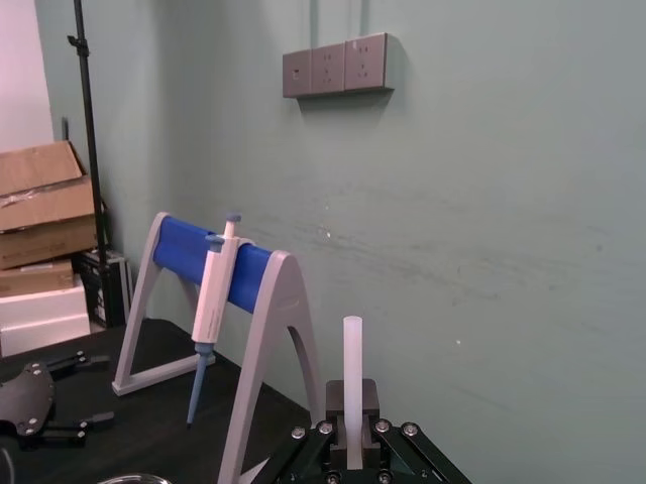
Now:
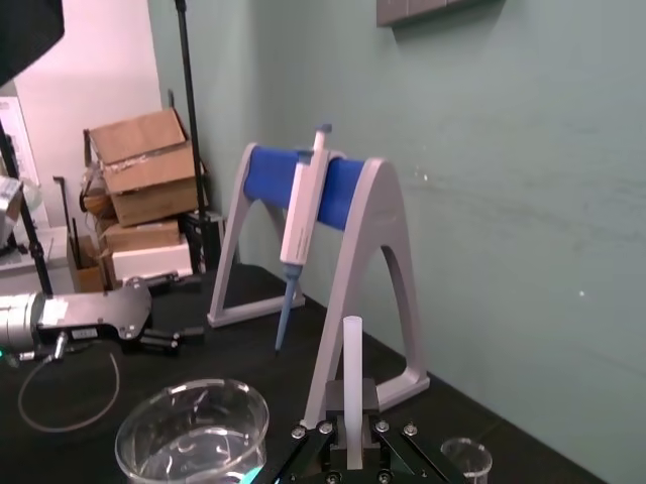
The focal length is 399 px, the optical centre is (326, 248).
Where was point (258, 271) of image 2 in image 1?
[166, 326]
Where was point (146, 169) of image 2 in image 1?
[35, 206]
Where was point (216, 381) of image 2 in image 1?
[132, 476]
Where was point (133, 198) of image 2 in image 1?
[17, 237]
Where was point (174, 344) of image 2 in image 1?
[81, 434]
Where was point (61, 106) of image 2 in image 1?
out of view
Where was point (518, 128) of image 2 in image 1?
[404, 200]
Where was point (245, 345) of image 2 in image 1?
[154, 413]
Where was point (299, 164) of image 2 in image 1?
[210, 252]
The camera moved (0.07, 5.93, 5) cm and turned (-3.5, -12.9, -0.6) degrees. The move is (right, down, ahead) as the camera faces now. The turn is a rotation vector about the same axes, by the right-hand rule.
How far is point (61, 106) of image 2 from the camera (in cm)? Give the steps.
Match in image 1: out of view, so can't triangulate
Depth ≈ 213.1 cm
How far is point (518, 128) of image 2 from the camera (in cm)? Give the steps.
Match in image 1: (404, 200)
Lens distortion: small
Without the rotation = (404, 200) rotated by (3.5, 12.9, 0.6) degrees = (505, 172)
Parallax in y = 172 − 128 = 44 px
Pixels from centre = 172 − 248 = -76 px
Depth = (focal length × move down − pixels from centre × move ahead) ÷ parallax = (399 × 5.93 − (-76) × 5) ÷ 44 = (2366.07 − (-380)) ÷ 44 = 2746.07 ÷ 44 = 62.4 cm
